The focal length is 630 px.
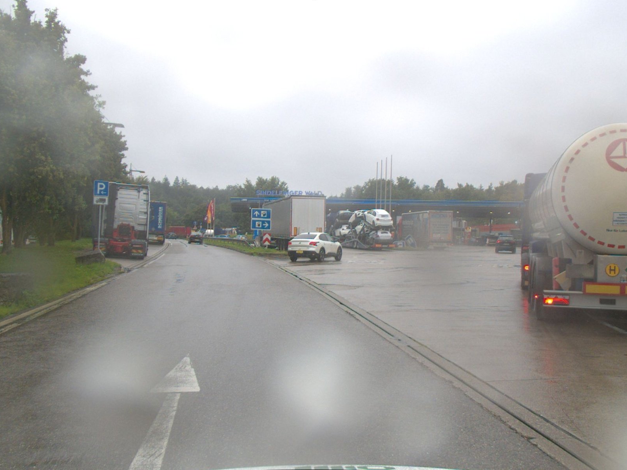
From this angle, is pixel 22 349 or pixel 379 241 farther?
pixel 379 241

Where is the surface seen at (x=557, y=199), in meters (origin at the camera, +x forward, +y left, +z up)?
(10.03, -3.86, 0.53)

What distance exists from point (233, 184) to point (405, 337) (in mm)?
38604

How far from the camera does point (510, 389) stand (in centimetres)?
639

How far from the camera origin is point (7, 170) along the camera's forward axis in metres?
19.1

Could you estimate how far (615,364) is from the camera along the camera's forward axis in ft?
25.4

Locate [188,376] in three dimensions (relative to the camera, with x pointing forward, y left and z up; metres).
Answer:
(6.80, 1.34, -1.45)

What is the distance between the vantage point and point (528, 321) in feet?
33.3

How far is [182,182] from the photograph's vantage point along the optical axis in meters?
62.1

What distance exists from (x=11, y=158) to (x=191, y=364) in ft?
42.7

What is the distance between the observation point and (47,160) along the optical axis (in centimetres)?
1838

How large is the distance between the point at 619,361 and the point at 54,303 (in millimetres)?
10790

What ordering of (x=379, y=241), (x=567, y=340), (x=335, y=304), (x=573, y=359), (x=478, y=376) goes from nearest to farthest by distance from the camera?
(x=478, y=376) < (x=573, y=359) < (x=567, y=340) < (x=335, y=304) < (x=379, y=241)

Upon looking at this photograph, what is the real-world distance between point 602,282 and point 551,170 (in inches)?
72.7

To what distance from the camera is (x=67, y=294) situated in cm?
1510

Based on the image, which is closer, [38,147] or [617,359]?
[617,359]

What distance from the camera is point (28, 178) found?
1900 centimetres

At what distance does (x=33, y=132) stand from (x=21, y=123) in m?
1.12

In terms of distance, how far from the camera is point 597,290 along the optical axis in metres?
9.82

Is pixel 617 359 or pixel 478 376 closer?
pixel 478 376

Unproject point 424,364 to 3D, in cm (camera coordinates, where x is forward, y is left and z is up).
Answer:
(768, -135, -150)

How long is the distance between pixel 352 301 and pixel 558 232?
5.61 meters

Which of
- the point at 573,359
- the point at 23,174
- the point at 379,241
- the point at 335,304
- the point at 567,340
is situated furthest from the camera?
the point at 379,241
